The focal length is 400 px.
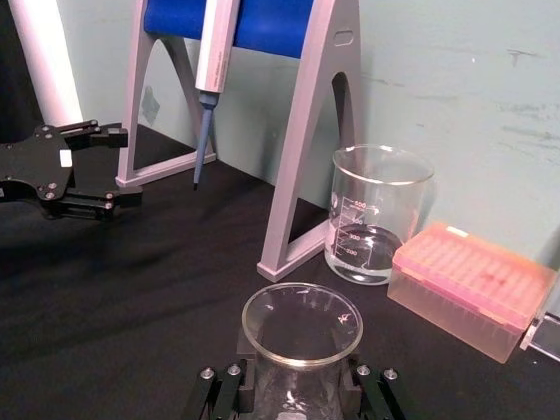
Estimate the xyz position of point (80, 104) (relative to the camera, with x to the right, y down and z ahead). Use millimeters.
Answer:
(-507, -268, 994)

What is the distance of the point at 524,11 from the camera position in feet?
1.01

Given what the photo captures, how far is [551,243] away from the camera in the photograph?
1.148ft

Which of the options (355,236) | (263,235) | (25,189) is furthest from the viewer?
(263,235)

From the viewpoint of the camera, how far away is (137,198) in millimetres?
327

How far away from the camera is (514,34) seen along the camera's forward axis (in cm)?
31.7

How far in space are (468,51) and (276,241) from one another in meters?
0.24

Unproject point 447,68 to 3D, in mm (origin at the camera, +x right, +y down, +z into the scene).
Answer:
(154, -130, 361)

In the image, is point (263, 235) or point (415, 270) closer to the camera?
point (415, 270)

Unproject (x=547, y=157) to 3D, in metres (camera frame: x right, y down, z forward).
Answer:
(0.225, -0.044, 0.330)

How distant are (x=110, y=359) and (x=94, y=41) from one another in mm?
747

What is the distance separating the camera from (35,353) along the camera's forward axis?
0.991 feet

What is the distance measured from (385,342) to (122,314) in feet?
0.75

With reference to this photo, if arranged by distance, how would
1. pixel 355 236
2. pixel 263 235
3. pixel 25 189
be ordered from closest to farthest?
1. pixel 25 189
2. pixel 355 236
3. pixel 263 235

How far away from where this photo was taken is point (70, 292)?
362 millimetres

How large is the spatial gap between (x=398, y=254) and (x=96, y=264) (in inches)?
11.75

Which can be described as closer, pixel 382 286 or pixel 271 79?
pixel 382 286

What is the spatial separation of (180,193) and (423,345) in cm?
36.1

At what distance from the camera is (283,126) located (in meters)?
0.53

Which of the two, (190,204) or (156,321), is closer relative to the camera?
(156,321)

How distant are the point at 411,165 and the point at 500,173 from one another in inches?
3.10

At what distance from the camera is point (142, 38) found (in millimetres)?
483

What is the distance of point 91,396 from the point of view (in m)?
0.27
